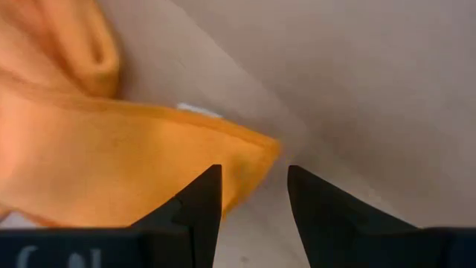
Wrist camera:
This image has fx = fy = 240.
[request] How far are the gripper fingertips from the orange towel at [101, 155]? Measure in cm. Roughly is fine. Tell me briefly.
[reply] About 9 centimeters.
